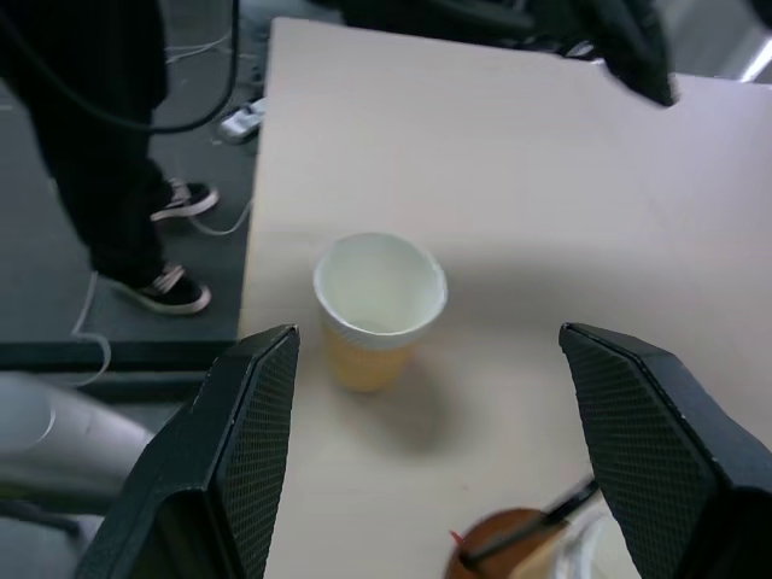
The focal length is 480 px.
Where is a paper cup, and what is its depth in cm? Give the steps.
Pixel: (381, 288)
Endpoints: (329, 362), (409, 243)
Size in the image = sqrt((409 - 329)^2 + (362 - 243)^2) = 143 px
Actual size: about 8.9 cm
Depth = focal length * actual size / size in the image = 480 * 8.9 / 143 = 29.9 cm
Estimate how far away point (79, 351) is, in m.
1.017
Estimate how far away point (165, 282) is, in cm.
113.6
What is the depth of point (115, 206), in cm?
93.4
